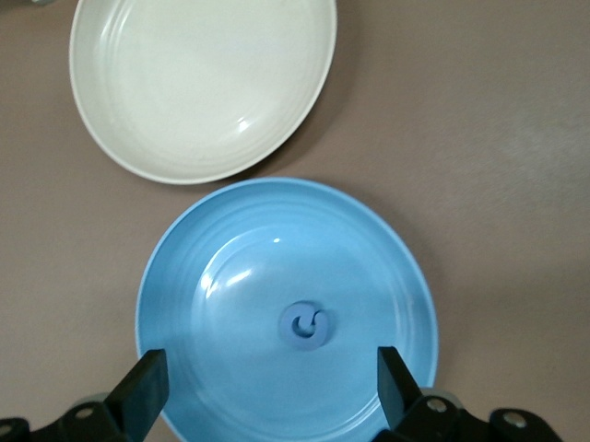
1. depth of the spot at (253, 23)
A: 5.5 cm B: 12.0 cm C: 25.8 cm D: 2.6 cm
C
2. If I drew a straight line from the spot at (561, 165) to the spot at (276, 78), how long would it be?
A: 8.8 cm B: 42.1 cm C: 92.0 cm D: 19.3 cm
D
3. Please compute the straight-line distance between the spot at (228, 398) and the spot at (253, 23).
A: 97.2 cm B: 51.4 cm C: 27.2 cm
C
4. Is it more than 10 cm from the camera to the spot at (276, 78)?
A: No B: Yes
B
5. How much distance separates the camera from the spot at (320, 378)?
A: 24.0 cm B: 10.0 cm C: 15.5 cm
A
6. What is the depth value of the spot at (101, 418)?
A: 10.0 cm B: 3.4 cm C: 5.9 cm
A
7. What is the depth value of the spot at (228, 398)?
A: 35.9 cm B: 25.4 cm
B
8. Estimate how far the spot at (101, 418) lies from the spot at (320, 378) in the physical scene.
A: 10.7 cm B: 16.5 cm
B
